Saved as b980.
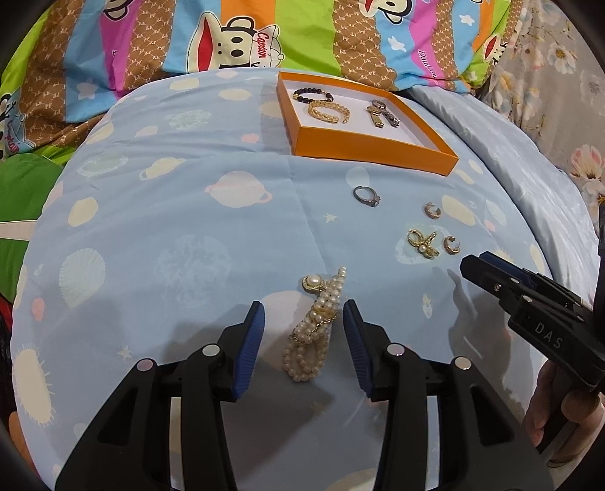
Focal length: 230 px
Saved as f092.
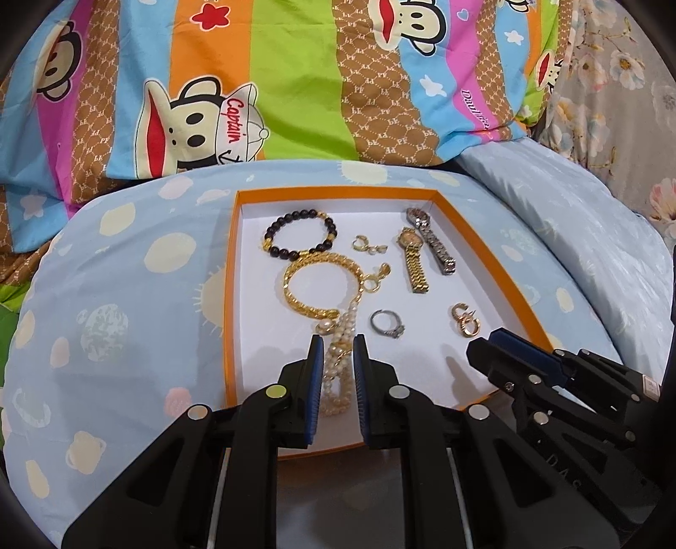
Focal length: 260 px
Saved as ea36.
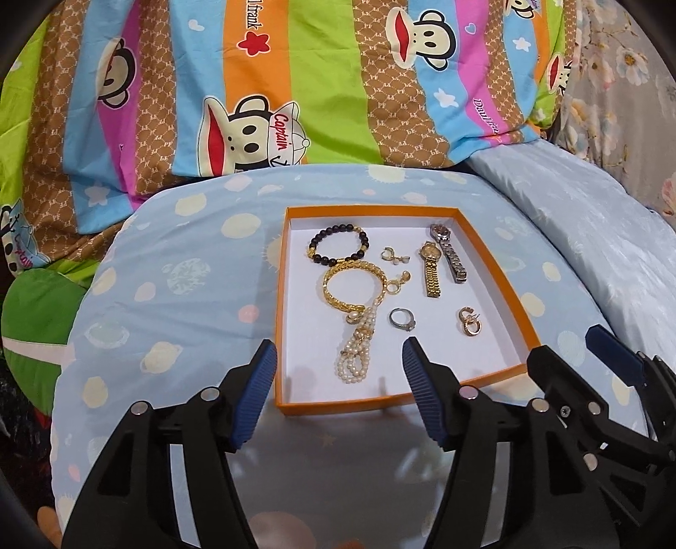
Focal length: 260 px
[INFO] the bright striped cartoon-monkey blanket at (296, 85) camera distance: 400 mm
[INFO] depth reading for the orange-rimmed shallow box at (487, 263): 239 mm
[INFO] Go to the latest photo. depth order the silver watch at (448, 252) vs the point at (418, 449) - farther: the silver watch at (448, 252)
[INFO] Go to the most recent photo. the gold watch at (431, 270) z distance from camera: 252 mm
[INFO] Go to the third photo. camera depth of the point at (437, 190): 381 mm
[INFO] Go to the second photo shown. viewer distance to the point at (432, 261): 223 mm
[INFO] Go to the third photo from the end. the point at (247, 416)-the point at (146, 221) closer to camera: the point at (247, 416)
